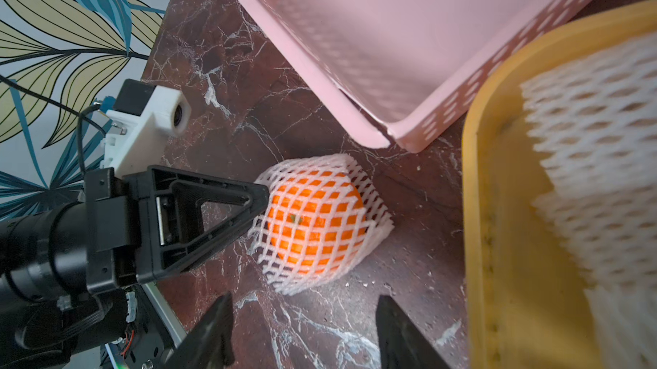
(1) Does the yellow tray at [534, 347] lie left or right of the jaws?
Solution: Right
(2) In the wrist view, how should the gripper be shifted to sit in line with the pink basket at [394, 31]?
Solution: Right by 7.8 centimeters and up by 9.2 centimeters
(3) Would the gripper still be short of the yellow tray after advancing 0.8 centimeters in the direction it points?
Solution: Yes
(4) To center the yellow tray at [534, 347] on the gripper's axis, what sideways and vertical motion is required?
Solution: Right by 13.0 centimeters and down by 5.7 centimeters
